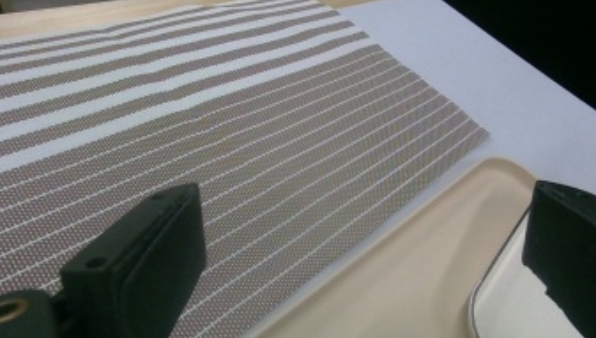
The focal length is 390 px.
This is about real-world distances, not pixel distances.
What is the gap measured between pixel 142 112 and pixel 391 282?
0.20 meters

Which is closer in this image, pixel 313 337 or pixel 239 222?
pixel 313 337

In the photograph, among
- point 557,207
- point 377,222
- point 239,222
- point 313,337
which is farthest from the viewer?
point 377,222

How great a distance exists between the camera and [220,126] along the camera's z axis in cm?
28.1

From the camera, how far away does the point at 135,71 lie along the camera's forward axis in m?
0.30

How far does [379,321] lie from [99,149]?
0.20 metres

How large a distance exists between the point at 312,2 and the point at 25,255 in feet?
1.20

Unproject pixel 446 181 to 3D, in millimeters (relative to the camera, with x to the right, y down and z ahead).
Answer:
(119, 10, 298)

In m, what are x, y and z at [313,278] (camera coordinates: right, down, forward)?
(0.010, 0.064, 0.222)

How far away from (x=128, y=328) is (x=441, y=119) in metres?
0.34

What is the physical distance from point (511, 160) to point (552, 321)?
0.13 meters

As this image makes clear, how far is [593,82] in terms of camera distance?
72.4 cm

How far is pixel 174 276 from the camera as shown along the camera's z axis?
0.264ft

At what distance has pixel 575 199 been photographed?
0.08 metres

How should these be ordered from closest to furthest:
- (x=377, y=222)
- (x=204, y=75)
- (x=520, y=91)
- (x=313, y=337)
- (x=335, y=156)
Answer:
(x=313, y=337) → (x=377, y=222) → (x=335, y=156) → (x=204, y=75) → (x=520, y=91)

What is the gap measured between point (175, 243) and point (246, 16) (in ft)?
1.13

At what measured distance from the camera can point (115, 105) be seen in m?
0.27

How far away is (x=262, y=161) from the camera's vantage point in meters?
0.27

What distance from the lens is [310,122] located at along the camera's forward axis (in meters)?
0.30

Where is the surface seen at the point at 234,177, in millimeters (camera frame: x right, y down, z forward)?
(-41, 6, 255)

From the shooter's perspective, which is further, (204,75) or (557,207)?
(204,75)

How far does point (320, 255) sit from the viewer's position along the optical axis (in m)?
0.23

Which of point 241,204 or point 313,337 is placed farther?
point 241,204
